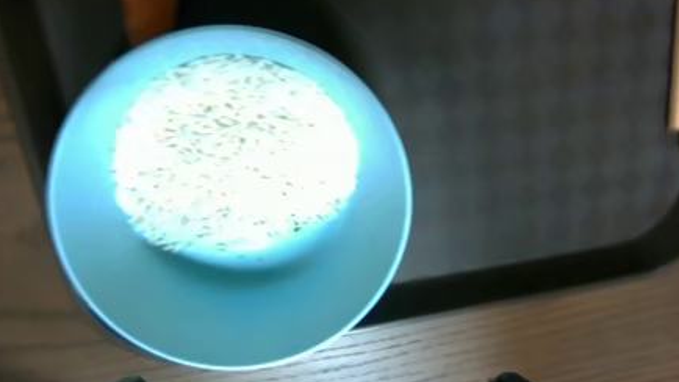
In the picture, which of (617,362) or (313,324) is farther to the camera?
(617,362)

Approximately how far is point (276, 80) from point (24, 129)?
0.099 metres

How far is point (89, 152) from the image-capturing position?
0.172 m

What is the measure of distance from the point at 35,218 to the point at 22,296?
1.44 inches

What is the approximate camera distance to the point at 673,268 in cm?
26.6

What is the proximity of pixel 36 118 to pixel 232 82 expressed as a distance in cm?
8.0

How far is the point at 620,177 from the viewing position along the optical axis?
0.798ft

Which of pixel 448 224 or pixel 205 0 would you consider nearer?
pixel 205 0

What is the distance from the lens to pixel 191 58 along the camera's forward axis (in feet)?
0.571

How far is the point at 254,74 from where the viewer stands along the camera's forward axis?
0.180 m

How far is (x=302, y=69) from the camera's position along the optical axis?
0.577 ft

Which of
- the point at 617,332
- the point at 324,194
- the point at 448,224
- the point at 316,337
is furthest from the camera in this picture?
the point at 617,332

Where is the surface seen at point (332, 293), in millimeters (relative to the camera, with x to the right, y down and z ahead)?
(-3, 40, 198)

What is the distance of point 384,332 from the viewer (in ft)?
0.803

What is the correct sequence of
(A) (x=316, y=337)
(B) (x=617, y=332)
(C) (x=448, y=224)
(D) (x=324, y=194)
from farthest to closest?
1. (B) (x=617, y=332)
2. (C) (x=448, y=224)
3. (D) (x=324, y=194)
4. (A) (x=316, y=337)

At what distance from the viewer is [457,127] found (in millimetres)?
224

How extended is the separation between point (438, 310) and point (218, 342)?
0.331 feet

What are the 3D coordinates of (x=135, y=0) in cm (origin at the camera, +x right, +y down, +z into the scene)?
(-7.2, -6.6, 17.9)

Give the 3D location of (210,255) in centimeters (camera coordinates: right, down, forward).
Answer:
(-5.5, 2.8, 21.3)

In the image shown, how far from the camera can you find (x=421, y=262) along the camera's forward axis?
0.776ft

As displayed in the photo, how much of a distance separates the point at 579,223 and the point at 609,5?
9.6 centimetres

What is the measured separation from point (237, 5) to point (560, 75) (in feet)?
0.458

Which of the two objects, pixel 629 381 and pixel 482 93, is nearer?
pixel 482 93
